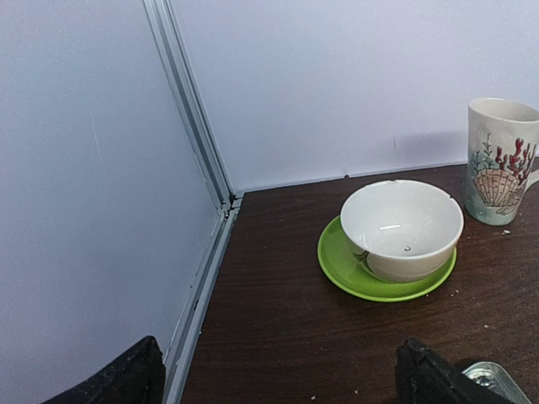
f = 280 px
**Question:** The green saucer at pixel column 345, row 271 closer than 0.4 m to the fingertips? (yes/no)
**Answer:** Yes

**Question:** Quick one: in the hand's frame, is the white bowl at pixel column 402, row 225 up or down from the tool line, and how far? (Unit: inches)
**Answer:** 1.9 in down

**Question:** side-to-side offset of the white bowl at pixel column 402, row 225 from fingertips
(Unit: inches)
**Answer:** 5.3 in right

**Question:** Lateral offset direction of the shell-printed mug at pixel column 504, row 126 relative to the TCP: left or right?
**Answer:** Right

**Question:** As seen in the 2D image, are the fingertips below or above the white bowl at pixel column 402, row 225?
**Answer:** Below

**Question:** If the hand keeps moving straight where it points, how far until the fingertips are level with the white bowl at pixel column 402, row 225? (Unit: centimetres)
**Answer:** About 19.6 cm

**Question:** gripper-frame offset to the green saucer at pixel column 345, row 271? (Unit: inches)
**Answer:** 2.7 in right; 3.4 in down; 6.6 in forward

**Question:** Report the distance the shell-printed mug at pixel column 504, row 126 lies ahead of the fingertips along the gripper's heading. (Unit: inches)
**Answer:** About 6.5 in

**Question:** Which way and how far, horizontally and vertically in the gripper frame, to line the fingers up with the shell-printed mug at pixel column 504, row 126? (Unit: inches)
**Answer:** 8.8 in right; 3.0 in up

